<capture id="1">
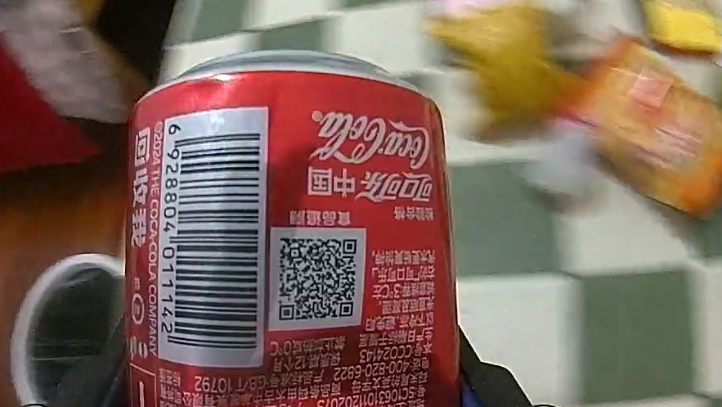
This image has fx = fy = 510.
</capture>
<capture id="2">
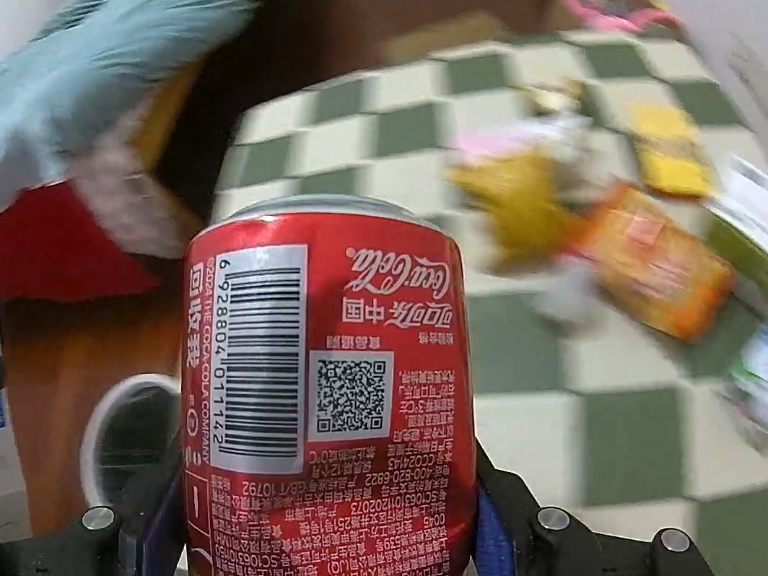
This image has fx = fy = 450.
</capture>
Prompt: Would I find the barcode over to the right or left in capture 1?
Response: left

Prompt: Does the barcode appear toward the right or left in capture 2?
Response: left

